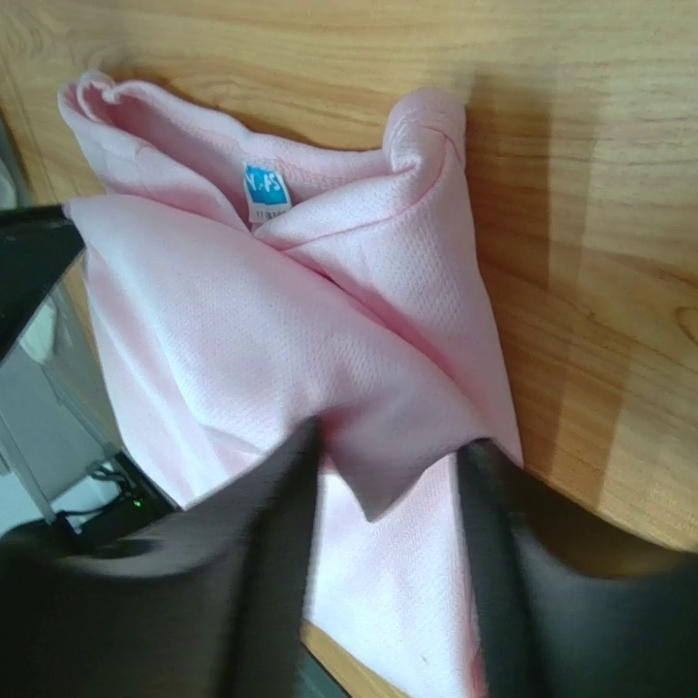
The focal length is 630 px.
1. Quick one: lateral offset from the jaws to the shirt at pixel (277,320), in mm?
For the shirt at pixel (277,320): 28 mm left.
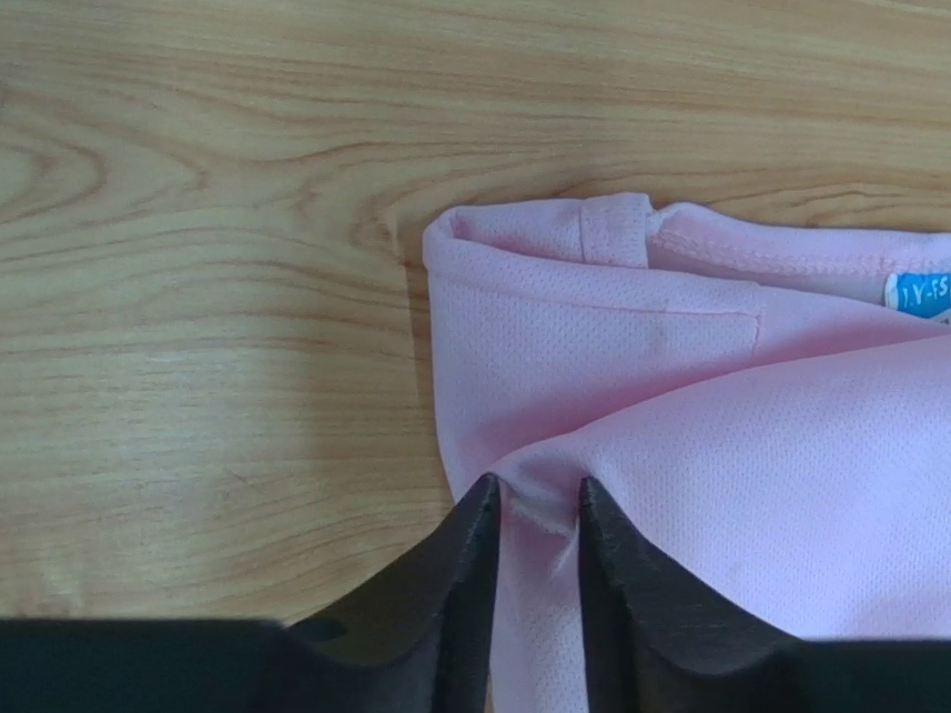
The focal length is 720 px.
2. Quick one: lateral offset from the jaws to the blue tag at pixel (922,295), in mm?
For the blue tag at pixel (922,295): 106 mm right.
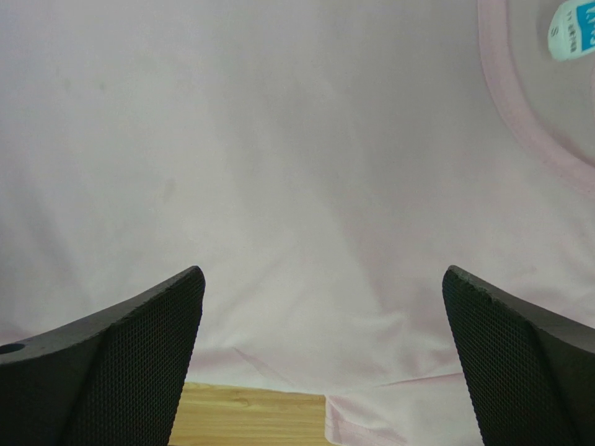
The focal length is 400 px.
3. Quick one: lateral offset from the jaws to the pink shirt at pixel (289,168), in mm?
For the pink shirt at pixel (289,168): 24 mm left.
